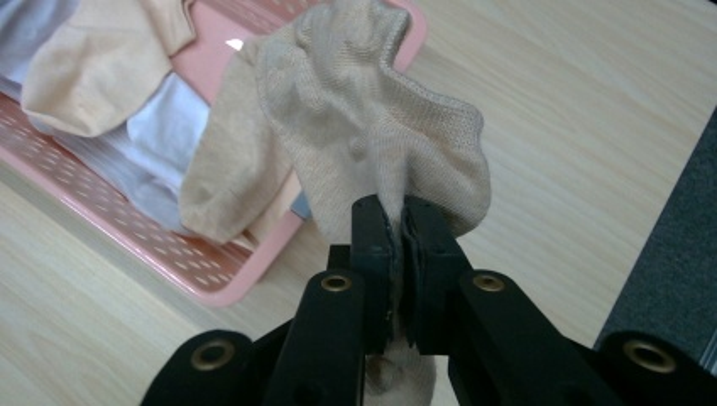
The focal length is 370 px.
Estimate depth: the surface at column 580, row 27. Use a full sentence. The distance between the lens and the surface at column 580, row 27 is 12.5 inches.
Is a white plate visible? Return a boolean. false
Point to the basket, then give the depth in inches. column 210, row 283, 8.3 inches
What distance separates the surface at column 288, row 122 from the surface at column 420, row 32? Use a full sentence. distance from the surface at column 288, row 122 to the surface at column 420, row 32 is roughly 4.9 inches
